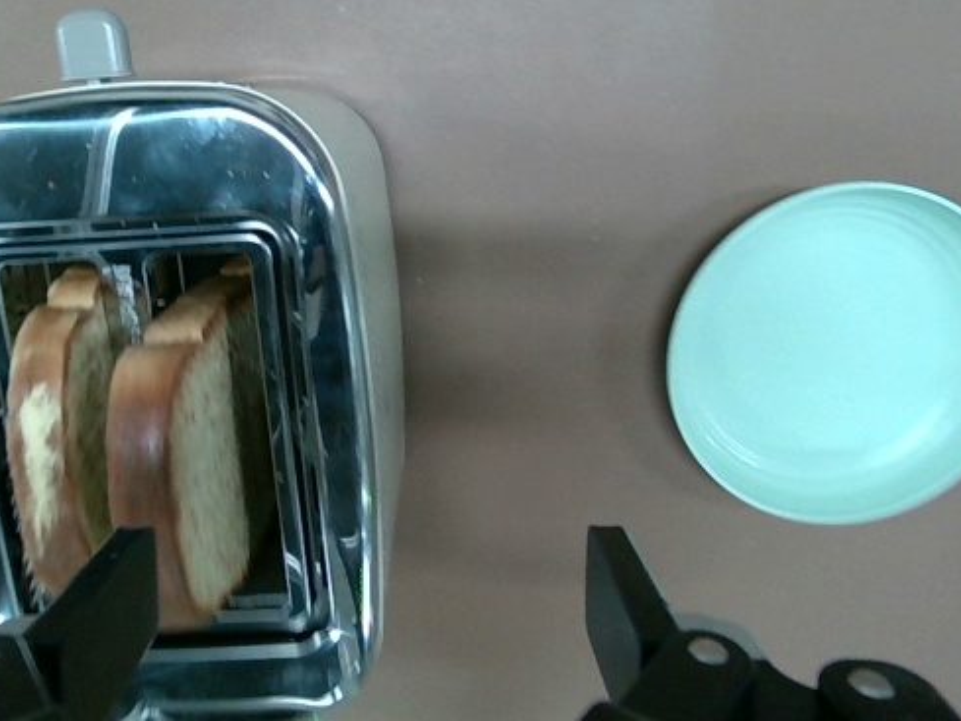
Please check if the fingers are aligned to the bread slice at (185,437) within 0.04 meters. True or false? False
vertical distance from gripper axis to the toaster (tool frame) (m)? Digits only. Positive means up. +0.079
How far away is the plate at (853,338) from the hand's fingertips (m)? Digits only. 0.374
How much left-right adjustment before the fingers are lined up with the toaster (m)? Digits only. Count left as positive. +0.078
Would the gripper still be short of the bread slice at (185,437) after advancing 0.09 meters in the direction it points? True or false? False
